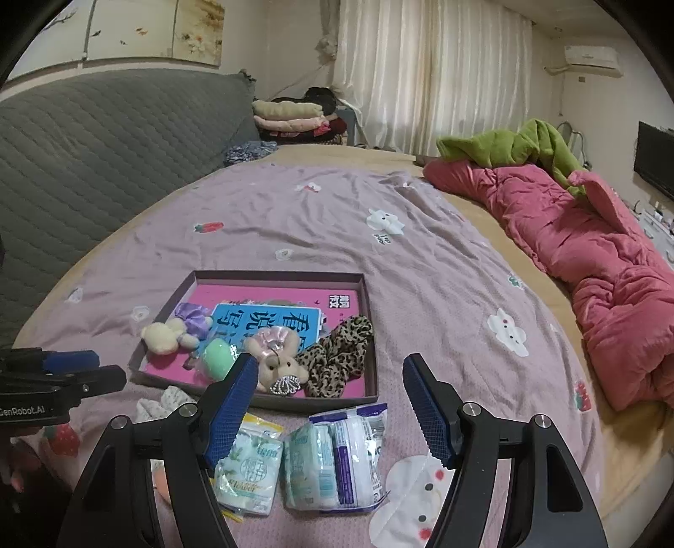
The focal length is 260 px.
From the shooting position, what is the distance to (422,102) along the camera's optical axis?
203.5cm

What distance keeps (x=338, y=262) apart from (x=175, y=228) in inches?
17.08

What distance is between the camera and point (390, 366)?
0.988ft

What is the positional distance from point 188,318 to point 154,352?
0.069 metres

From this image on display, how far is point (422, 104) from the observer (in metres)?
2.047

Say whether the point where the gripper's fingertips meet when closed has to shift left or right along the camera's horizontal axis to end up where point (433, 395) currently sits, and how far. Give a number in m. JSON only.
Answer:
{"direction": "right", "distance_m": 0.035}

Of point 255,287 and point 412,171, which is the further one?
point 412,171

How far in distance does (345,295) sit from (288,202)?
0.383m

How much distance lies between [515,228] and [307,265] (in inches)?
25.23

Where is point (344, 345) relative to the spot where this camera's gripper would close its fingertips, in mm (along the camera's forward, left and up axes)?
(155, -13, -26)

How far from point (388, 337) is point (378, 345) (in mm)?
21

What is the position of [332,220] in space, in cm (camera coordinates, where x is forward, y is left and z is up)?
(60.5, 0.0, 16.3)

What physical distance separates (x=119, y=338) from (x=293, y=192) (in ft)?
1.990

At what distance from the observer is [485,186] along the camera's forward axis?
777mm

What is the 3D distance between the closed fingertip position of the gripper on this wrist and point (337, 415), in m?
0.131

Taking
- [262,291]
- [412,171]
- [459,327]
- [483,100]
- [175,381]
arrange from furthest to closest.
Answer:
[483,100] > [412,171] > [262,291] > [459,327] > [175,381]

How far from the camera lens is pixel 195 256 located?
0.482 meters

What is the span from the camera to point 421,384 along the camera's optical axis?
92mm

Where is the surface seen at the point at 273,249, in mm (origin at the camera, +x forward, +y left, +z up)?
(505, 118, 78)

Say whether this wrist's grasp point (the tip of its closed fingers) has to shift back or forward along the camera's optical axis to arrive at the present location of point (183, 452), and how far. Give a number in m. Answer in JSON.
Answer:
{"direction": "back", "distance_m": 0.076}

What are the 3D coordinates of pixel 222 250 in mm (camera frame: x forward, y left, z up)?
(503, 228, 80)

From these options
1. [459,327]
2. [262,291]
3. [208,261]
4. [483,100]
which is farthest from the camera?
[483,100]

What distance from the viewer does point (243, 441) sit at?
0.634ft

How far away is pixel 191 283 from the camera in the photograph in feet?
1.328

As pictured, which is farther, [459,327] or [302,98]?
[302,98]

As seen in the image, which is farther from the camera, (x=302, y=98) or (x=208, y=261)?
(x=302, y=98)

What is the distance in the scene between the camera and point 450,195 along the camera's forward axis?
34.63 inches
